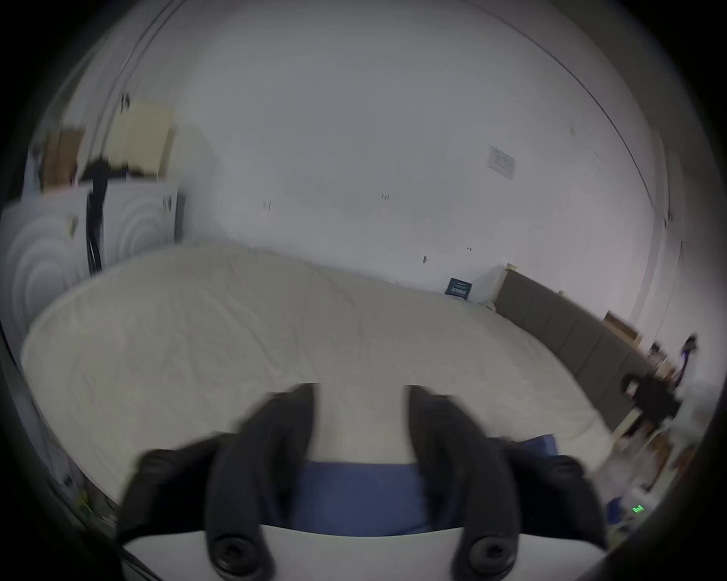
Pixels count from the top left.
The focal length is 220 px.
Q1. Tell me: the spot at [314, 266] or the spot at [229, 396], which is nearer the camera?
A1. spot at [229, 396]

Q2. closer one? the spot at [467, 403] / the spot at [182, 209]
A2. spot at [467, 403]

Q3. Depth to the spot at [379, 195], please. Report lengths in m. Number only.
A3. 1.114

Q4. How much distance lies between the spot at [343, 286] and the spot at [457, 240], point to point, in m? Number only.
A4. 0.787

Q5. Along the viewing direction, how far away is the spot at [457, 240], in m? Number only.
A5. 1.229

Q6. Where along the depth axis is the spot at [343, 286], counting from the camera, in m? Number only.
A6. 0.932

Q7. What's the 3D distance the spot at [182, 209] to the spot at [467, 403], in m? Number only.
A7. 1.764

